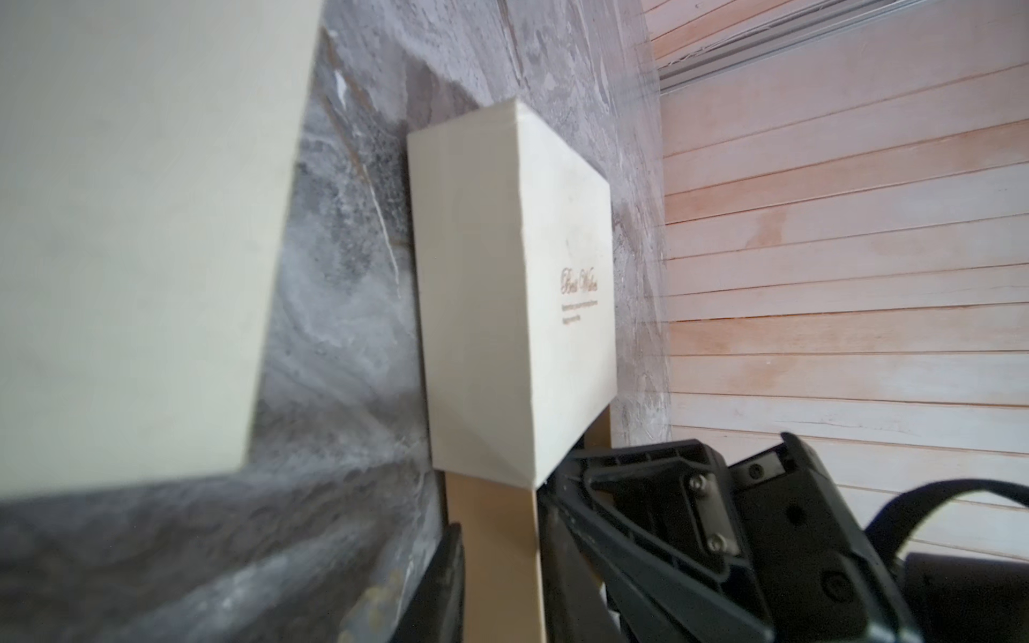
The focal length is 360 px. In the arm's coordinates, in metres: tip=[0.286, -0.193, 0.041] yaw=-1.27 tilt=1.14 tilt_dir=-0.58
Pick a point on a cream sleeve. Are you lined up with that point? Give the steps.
Cream sleeve: pixel (502, 312)
Where the gripper would land, going straight down: (505, 532)
Error right in the picture ~ -0.008 m
Error up in the picture ~ 0.054 m
Picture right, in the arm's axes = (cos(yaw), sin(yaw)) = (cos(-1.27), sin(-1.27)) = (0.296, -0.955)
Picture up, in the arm's axes = (-sin(yaw), cos(yaw)) = (0.955, 0.296)
Move = error right * picture right + error up * picture up = -0.008 * (0.296, -0.955) + 0.054 * (0.955, 0.296) = (0.049, 0.024) m
Target = tip + move = (0.286, -0.193) + (0.049, 0.024) = (0.335, -0.169) m
Distance to move = sqrt(0.049**2 + 0.024**2) = 0.055 m
Lined up (within 0.02 m)? 0.055 >= 0.02, so no
